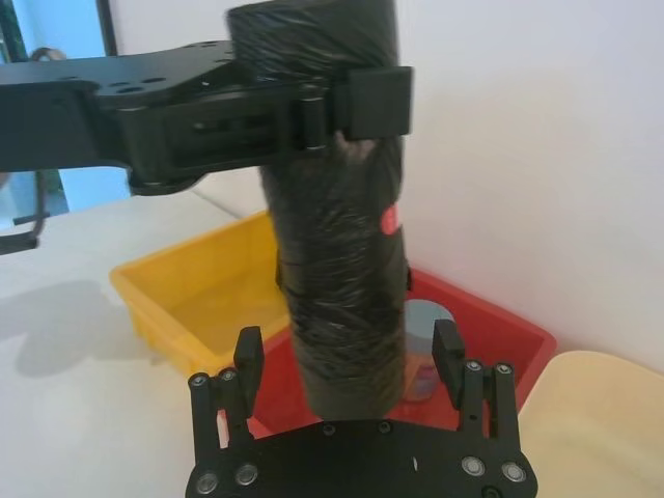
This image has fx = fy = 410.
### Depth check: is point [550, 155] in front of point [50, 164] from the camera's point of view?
no

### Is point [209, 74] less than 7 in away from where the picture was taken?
yes

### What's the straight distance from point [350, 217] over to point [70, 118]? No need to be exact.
~4 in

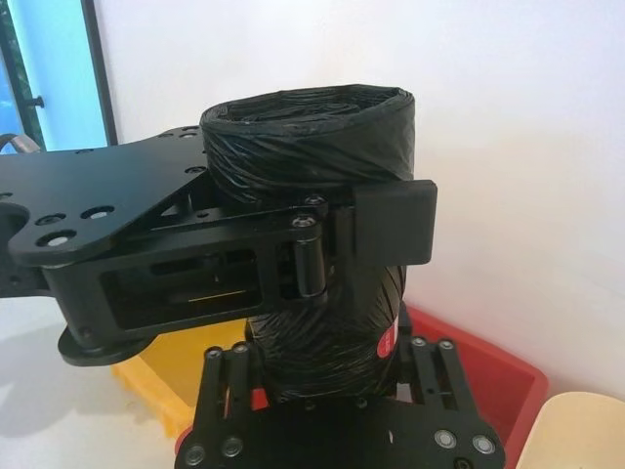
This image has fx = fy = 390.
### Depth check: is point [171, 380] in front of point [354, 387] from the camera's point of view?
no

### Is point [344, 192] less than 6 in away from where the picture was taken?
yes

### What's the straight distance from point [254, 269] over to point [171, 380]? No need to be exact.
~14 in

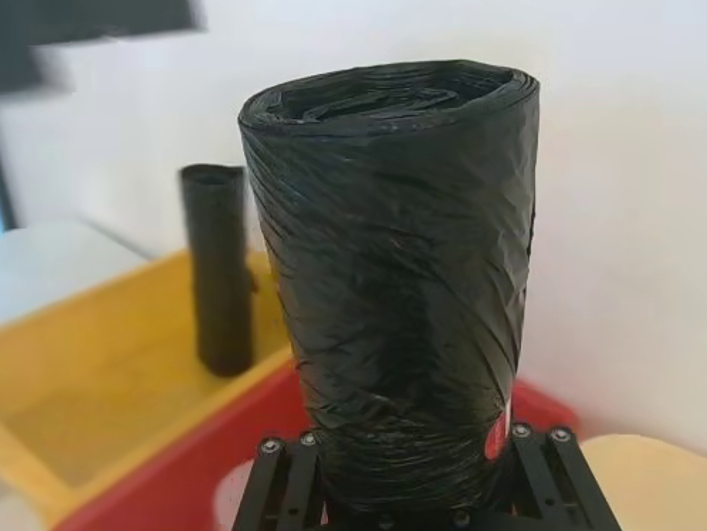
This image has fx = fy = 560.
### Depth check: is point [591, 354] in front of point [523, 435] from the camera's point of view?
no

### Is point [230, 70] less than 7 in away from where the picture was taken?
no

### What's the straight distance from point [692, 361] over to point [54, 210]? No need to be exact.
~30 in

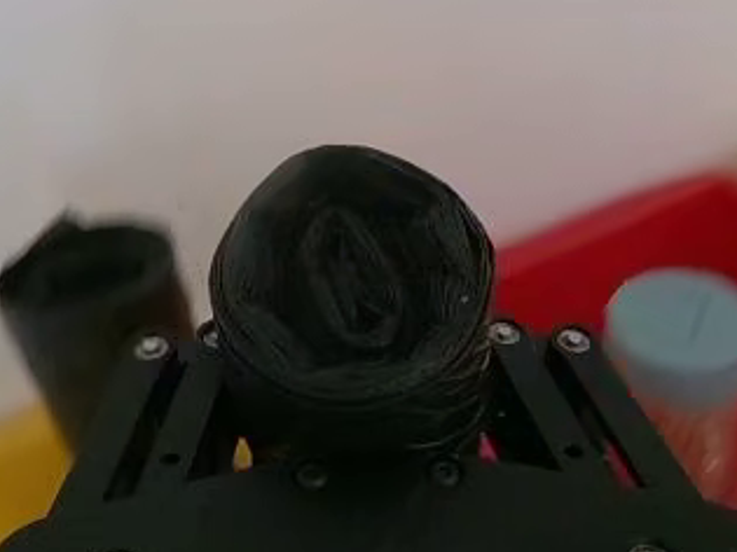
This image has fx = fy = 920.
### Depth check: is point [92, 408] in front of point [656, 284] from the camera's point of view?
yes

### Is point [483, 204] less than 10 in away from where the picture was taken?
no

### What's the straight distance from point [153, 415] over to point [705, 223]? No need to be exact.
~14 in

